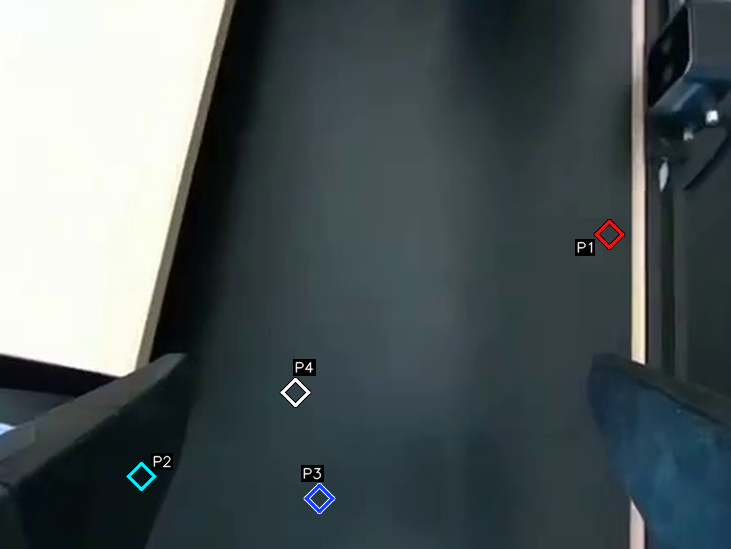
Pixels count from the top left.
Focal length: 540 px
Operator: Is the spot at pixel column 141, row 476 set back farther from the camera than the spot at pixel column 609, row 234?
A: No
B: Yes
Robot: A: No
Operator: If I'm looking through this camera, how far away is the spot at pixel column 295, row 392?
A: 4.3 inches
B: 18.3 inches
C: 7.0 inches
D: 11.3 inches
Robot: D: 11.3 inches
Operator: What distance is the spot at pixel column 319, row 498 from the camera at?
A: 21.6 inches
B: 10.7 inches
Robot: B: 10.7 inches
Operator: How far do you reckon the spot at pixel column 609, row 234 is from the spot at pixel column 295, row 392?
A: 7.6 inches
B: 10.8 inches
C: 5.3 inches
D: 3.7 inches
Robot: A: 7.6 inches
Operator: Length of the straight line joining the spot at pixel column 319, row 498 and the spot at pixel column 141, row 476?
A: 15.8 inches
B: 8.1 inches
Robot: B: 8.1 inches
